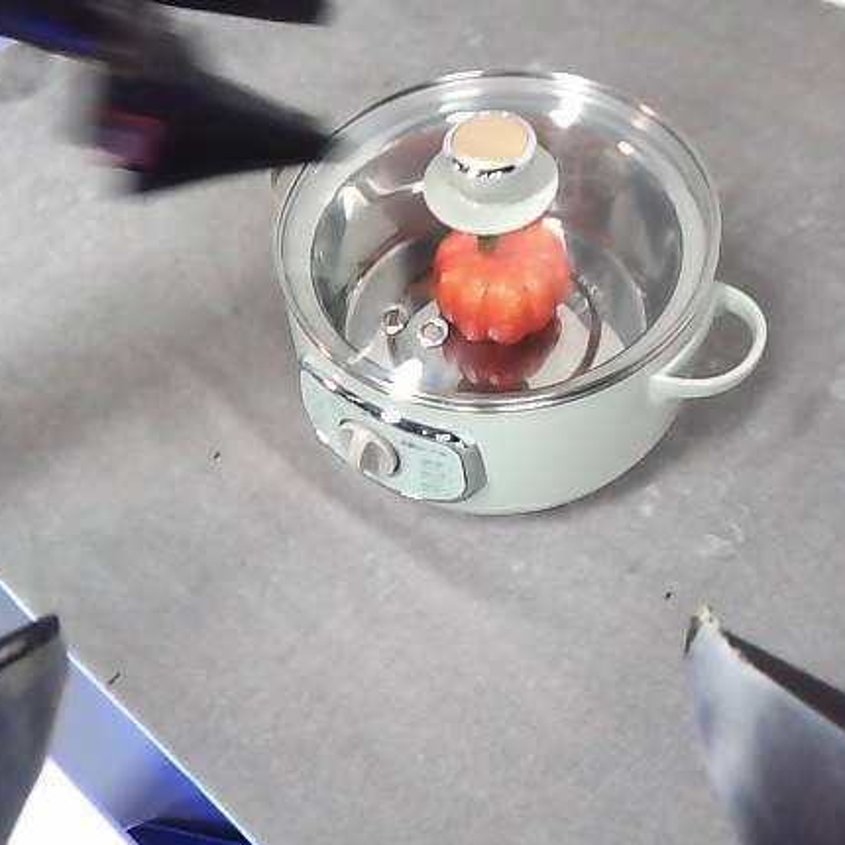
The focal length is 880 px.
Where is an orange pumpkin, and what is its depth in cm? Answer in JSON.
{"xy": [506, 285], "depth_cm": 50.3}
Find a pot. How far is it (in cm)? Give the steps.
Position in the image: (541, 452)
Opposite edges: (299, 370), (717, 204)
Apparent span = √((717 - 299)² + (370 - 204)²) = 450 px
Physical span ≈ 23.9 cm
Distance = focal length · physical span / apparent span = 880 · 23.9 / 450 = 46.7 cm
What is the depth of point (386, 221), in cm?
56.6
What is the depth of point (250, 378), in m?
0.622
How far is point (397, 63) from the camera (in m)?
0.767
